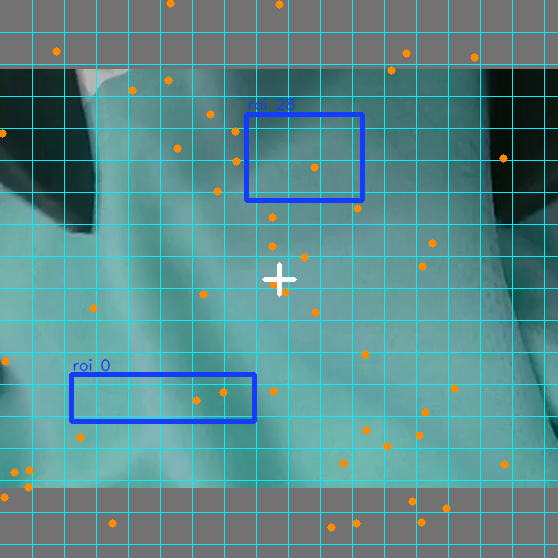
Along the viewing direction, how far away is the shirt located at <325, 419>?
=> 17.2 cm
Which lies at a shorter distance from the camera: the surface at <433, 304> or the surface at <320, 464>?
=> The surface at <433, 304>
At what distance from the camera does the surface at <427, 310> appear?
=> 13.6 cm
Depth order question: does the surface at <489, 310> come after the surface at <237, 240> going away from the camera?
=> No
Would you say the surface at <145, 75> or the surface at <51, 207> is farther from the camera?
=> The surface at <145, 75>
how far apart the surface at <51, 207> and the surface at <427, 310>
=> 6.9 cm
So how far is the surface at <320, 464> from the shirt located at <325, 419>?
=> 1.2 cm
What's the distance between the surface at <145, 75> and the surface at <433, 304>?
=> 9.0 cm
